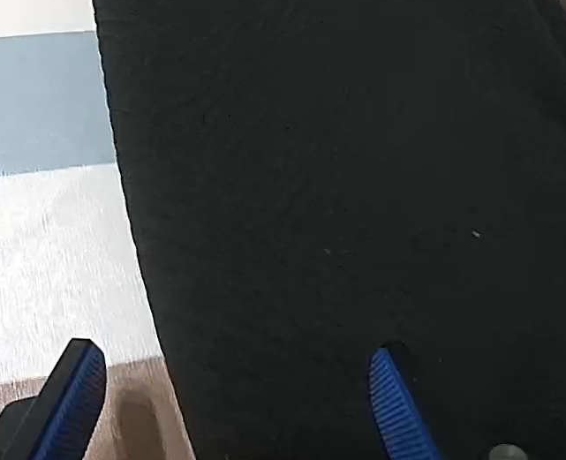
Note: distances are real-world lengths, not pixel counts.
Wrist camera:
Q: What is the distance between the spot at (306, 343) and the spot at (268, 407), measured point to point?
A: That's roughly 1.0 inches.
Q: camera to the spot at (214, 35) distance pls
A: Around 8.6 inches.
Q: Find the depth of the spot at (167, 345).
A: 6.4 inches, roughly.
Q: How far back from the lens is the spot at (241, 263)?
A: Its depth is about 7.0 inches.
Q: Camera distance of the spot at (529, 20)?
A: The camera is 11.9 inches from the spot at (529, 20).
